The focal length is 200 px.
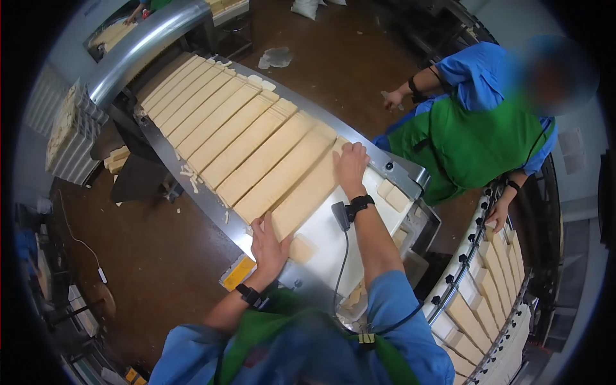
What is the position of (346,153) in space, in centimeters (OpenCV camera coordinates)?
(8.8, -12.9, 53.8)

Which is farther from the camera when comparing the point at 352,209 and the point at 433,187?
the point at 433,187

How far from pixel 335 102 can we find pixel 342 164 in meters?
1.596

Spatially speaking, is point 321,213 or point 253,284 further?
point 321,213

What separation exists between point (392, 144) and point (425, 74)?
391 millimetres

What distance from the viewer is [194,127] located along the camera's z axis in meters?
0.582

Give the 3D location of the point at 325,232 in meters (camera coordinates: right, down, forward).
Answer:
(0.031, 0.097, 0.574)

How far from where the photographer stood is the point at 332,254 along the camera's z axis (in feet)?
1.831

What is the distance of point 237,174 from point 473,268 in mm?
1048

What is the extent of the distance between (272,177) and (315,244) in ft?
0.756

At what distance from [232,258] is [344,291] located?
3.446 feet

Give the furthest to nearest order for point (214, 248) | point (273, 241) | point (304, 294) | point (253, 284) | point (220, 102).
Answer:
1. point (214, 248)
2. point (220, 102)
3. point (304, 294)
4. point (273, 241)
5. point (253, 284)

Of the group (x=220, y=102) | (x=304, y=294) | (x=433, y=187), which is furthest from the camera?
(x=433, y=187)

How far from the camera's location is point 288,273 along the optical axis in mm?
544

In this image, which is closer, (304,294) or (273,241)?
(273,241)

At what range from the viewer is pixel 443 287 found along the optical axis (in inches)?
23.60

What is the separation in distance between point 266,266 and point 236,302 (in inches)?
4.58

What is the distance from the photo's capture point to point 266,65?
1796 millimetres

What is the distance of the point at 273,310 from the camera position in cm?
52.1

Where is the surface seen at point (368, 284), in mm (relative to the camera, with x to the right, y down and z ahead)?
(108, 172, 360)

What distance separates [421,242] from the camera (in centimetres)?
159.4

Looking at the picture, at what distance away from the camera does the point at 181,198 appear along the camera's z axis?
1.417m

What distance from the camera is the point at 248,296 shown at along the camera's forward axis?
39.8 cm
